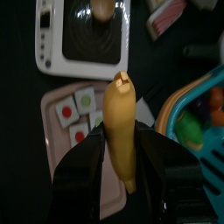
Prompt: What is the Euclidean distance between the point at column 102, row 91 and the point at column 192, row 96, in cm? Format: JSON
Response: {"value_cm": 17.0}

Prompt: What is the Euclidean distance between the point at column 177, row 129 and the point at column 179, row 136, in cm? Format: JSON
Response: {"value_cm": 1.4}

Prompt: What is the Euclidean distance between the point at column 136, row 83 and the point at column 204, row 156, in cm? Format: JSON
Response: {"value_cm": 20.5}

